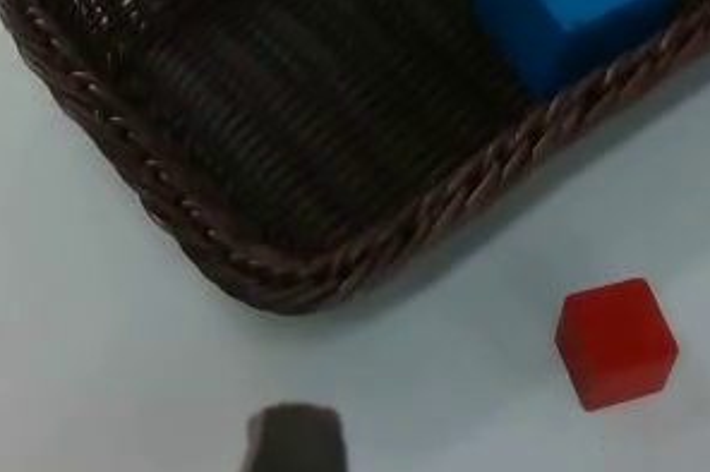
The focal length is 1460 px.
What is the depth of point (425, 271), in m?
0.518
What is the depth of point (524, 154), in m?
0.466
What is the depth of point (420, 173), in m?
0.529
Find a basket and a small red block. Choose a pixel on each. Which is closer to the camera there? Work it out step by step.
Basket: pixel (265, 46), depth ≈ 56.7 cm
Small red block: pixel (617, 346), depth ≈ 46.8 cm
Depths: 46.8 < 56.7
Closer to the camera: small red block
